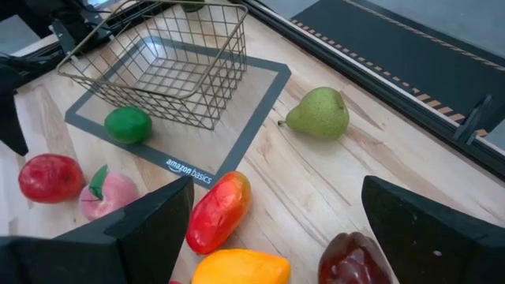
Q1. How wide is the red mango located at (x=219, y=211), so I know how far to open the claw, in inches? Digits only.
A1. 2.2

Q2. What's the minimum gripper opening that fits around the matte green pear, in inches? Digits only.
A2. 2.9

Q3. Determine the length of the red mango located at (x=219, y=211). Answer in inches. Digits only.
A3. 4.4

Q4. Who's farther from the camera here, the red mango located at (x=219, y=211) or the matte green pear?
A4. matte green pear

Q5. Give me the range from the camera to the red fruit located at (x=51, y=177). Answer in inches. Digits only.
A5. 15.0

